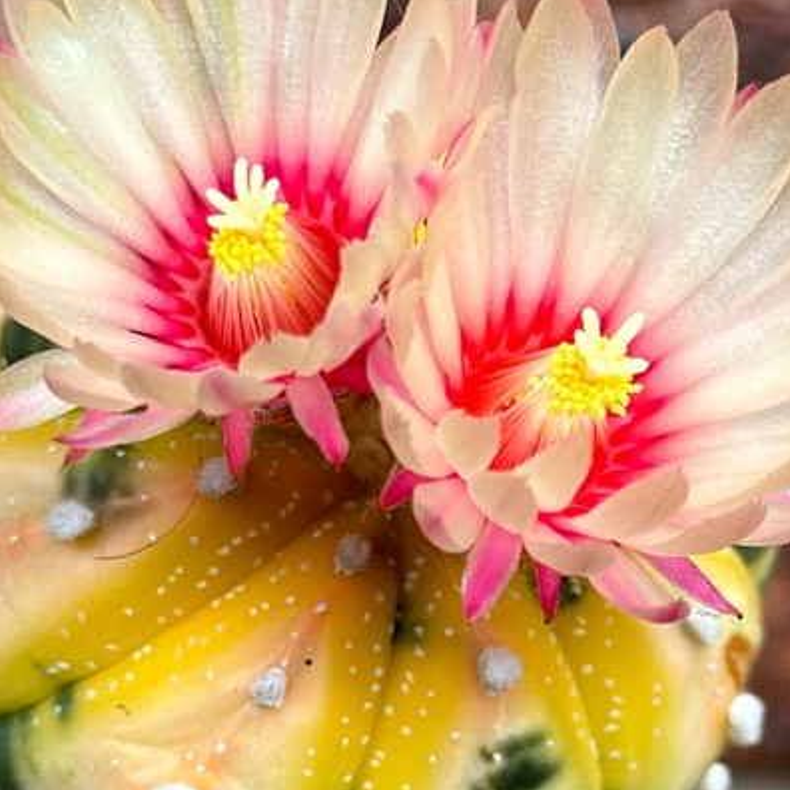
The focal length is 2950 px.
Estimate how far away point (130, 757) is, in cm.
17.3
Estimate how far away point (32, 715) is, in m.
0.18
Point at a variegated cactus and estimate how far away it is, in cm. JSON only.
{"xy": [368, 437], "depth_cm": 17.7}
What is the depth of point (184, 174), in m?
0.18
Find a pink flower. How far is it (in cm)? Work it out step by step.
Pixel: (639, 324)
Opposite edges: (543, 599), (729, 24)
Span in the image = √((729 − 543)² + (599 − 24)²) = 604 px
True span ≈ 3.5 cm
Depth = focal length × true span ÷ span in the image = 2950 × 3.5 ÷ 604 = 17.1 cm
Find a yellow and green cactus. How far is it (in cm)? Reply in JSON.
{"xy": [276, 691], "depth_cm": 17.1}
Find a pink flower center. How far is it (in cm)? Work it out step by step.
Pixel: (264, 266)
Opposite edges: (258, 164), (264, 338)
Span in the image = √((264 − 258)² + (338 − 164)²) = 174 px
True span ≈ 1.0 cm
Depth = focal length × true span ÷ span in the image = 2950 × 1.0 ÷ 174 = 17.0 cm
